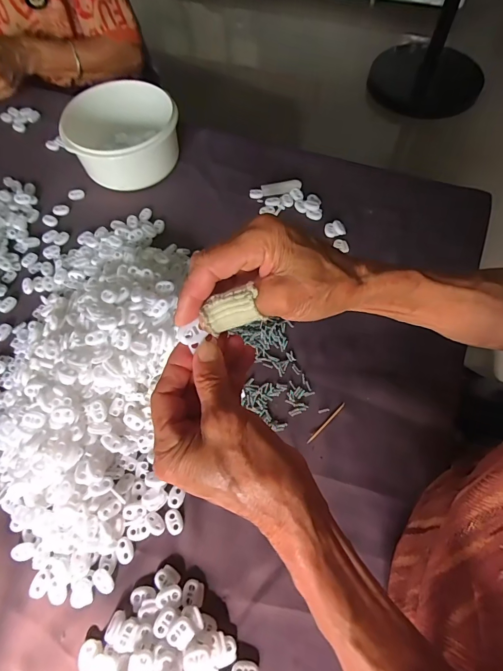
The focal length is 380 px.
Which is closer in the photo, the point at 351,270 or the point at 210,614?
the point at 351,270

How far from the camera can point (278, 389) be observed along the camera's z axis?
422mm

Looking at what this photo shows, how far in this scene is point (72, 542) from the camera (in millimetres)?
346

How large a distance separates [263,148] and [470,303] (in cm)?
42.6

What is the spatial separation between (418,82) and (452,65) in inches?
7.92

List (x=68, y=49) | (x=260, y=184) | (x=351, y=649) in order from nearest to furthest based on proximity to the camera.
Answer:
1. (x=351, y=649)
2. (x=260, y=184)
3. (x=68, y=49)

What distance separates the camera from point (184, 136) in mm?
593

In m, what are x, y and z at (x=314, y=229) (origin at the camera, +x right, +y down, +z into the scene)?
(0.088, -0.149, 0.530)

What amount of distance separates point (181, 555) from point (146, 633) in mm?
62

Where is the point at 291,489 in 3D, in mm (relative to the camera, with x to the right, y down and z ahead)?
(21, 81, 200)

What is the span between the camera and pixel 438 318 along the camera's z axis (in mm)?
291

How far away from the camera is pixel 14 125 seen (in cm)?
63.0

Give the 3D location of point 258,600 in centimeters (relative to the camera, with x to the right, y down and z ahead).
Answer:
(0.6, 23.6, 33.6)

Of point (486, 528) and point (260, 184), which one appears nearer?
point (486, 528)

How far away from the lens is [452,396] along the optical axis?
0.420 m

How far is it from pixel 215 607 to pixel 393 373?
0.973ft

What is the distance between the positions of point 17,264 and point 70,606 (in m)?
0.404

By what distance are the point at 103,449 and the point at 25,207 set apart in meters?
0.384

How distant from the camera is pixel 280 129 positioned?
2.129 m

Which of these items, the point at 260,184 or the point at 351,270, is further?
the point at 260,184

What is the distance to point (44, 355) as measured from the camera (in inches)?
16.01

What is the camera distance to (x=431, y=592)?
28.7 cm

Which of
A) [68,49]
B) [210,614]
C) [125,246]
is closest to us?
[210,614]
